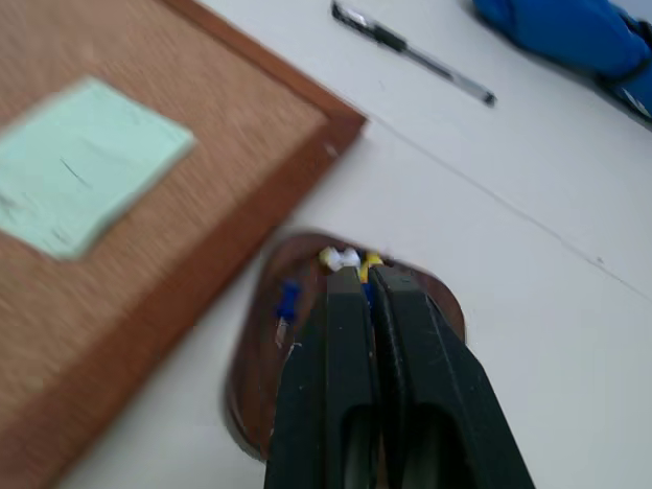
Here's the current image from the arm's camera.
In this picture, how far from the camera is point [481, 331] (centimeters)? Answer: 19.6
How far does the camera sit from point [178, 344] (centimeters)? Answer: 13.5
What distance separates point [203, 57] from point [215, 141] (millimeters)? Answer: 59
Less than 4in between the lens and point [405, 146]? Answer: nope
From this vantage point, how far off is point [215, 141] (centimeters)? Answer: 18.0
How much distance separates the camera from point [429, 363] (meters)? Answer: 0.063
